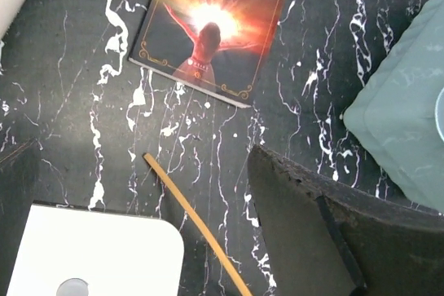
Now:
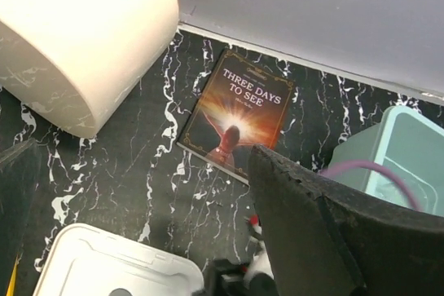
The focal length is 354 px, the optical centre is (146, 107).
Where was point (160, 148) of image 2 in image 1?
[104, 69]
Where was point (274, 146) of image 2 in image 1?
[269, 47]
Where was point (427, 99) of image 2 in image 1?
out of view
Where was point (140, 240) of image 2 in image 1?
[92, 207]
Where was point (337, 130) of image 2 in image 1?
[349, 11]
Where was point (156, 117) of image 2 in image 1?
[93, 21]
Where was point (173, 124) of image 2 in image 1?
[120, 30]
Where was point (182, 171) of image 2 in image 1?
[141, 100]
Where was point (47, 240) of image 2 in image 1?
out of view
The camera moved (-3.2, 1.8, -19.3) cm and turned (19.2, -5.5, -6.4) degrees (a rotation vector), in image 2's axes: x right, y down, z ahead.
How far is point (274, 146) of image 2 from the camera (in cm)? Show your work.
Match in image 1: (269, 47)
Lens distortion: small
With the camera's turn undone = (269, 47) rotated by (-19.2, 5.5, 6.4) degrees = (309, 183)
Parallax in y = 183 - 146 = 37 px
Pixels from centre = 183 - 107 = 76 px
Depth = (focal length * move down - pixels from centre * move ahead) / parallax = (354 * 1.8 - 76 * (-19.3)) / 37 = (637.2 - (-1466.8)) / 37 = 2104 / 37 = 56.9 cm
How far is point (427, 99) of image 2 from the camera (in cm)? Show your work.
Match in image 1: out of view, so can't triangulate
Depth: about 71.1 cm
